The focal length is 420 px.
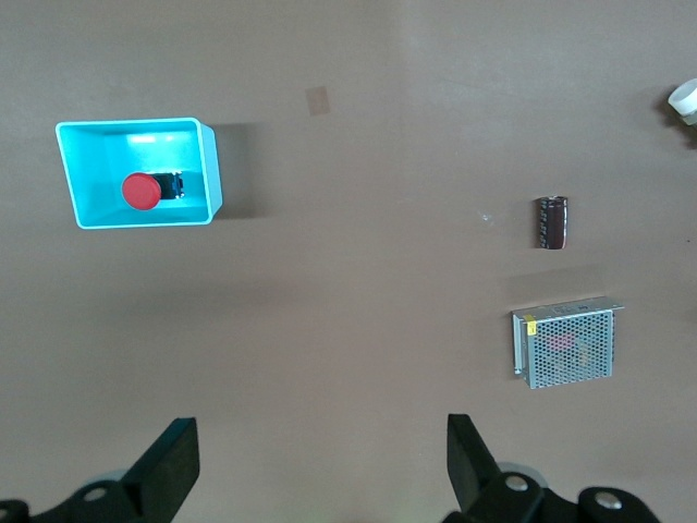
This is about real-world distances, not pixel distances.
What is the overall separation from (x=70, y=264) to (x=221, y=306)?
194 millimetres

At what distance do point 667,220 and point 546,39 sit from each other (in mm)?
275

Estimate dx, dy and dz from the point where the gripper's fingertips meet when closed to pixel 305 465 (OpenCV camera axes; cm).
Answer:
(-5.9, 23.4, 46.0)

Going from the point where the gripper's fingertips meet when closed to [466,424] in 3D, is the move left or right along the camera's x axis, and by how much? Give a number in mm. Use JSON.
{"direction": "right", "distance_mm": 48}

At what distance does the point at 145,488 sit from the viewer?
11.4 centimetres

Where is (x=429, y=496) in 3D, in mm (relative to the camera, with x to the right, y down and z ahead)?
(120, 355, 647)

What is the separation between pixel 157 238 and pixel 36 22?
0.255 metres

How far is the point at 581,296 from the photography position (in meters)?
0.559

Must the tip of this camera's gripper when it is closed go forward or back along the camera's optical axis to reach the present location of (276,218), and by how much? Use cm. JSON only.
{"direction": "forward", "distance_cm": 35.2}

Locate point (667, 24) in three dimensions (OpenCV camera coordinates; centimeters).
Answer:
(34.9, -26.8, 46.6)

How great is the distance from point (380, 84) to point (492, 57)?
12.9cm

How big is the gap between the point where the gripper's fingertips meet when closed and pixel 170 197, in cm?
39.1

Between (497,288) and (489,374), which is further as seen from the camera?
(489,374)

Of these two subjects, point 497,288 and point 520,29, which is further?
point 497,288

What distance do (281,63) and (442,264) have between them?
30.4cm

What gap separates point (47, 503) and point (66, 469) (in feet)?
0.236

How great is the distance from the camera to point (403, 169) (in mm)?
503

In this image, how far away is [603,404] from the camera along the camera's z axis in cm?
60.8

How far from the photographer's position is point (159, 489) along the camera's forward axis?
120 millimetres

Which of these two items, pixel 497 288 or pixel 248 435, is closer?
pixel 497 288

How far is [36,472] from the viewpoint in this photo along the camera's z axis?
0.613 meters

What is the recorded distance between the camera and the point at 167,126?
0.446 metres

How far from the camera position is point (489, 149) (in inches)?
19.66

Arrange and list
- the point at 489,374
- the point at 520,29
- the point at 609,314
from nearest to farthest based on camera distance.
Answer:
the point at 520,29, the point at 609,314, the point at 489,374

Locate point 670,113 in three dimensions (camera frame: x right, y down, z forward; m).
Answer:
(0.375, -0.179, 0.493)

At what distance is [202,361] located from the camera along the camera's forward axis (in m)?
0.569

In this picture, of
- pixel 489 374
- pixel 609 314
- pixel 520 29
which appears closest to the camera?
pixel 520 29
